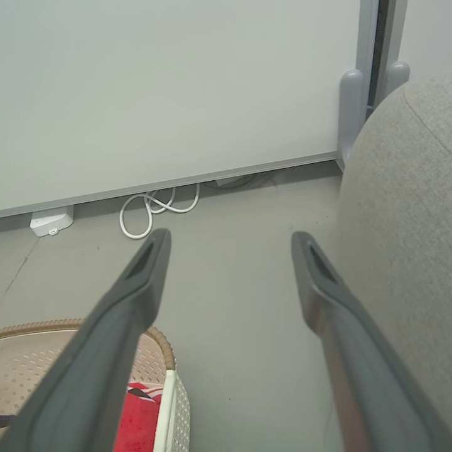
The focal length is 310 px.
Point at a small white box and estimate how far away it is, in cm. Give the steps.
Pixel: (52, 221)
Endpoints: (29, 226), (72, 218)
Span in the image = √((72 − 29)² + (226 − 218)²) = 44 px
Real span ≈ 10.2 cm
Depth = focal length × real span / span in the image = 310 × 10.2 / 44 = 71.9 cm
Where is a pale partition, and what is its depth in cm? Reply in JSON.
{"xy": [117, 94], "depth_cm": 54.8}
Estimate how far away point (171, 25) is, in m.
0.477
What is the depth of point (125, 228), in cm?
71.7
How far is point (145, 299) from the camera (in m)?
0.080
